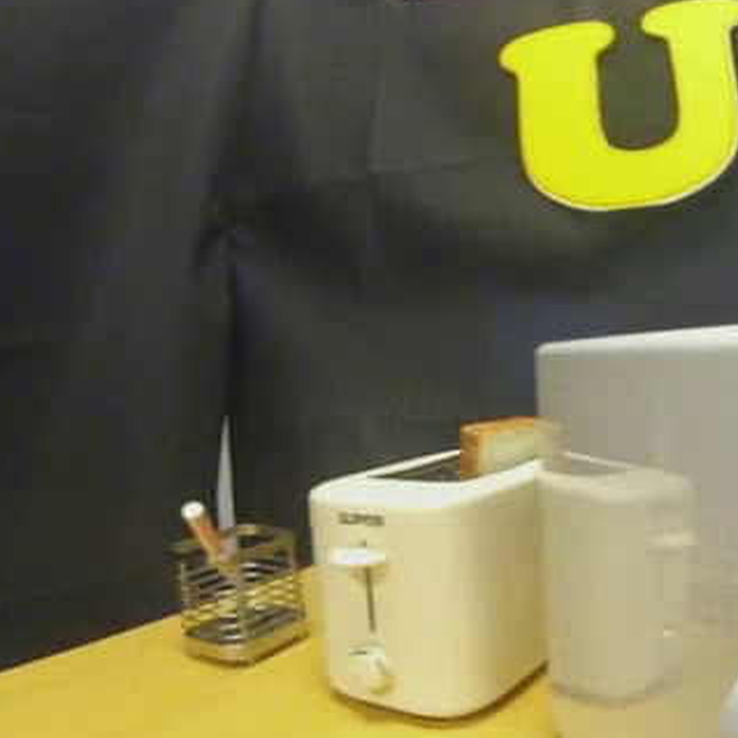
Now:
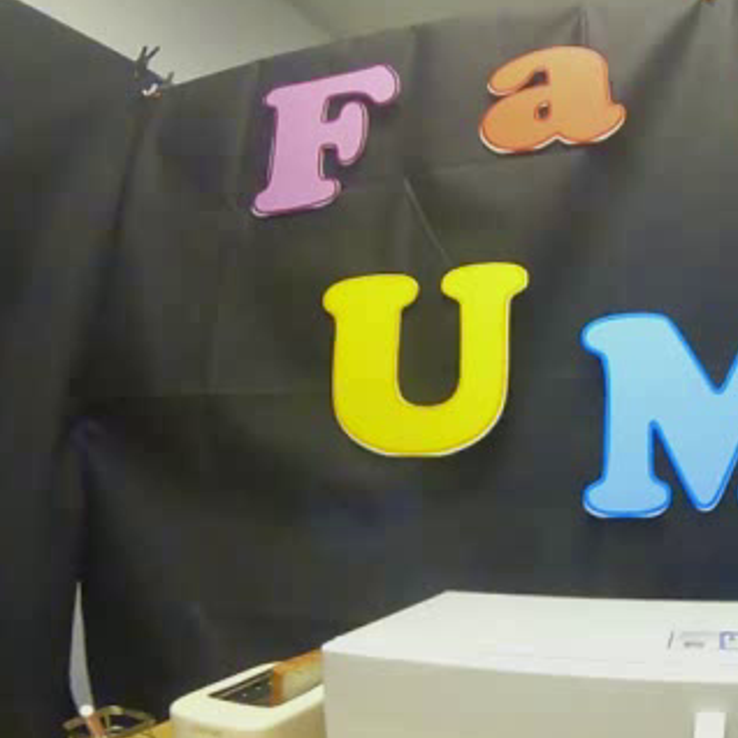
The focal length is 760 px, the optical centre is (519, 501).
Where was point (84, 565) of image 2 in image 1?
[231, 391]
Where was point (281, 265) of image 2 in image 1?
[446, 38]
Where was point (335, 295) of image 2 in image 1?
[514, 52]
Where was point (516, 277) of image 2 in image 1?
[732, 9]
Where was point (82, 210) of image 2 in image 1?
[210, 20]
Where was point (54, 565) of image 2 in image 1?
[196, 387]
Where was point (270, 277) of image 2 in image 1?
[434, 50]
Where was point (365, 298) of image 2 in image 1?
[551, 49]
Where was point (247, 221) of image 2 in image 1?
[399, 6]
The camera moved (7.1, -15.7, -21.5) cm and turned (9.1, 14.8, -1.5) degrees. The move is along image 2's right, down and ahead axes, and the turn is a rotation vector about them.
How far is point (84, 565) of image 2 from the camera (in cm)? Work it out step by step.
In image 1: (231, 391)
Lens distortion: too large to triangulate
Depth ≈ 111.8 cm
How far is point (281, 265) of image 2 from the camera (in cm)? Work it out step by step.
In image 1: (446, 38)
Lens distortion: too large to triangulate
Depth ≈ 111.1 cm
